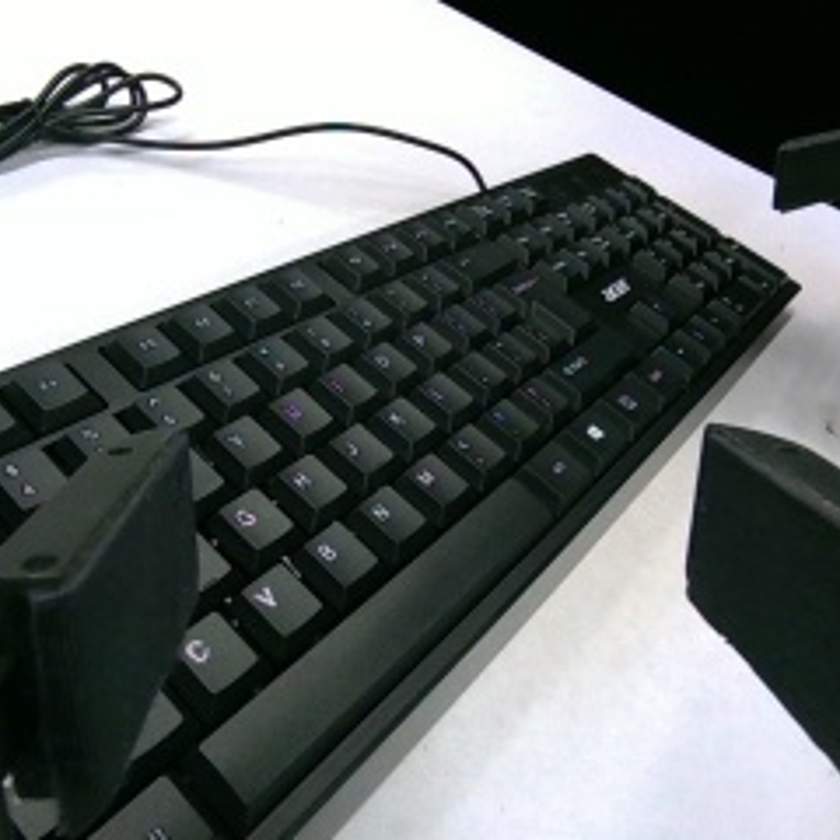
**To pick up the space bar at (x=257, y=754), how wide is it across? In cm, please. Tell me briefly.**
About 1.6 centimetres across.

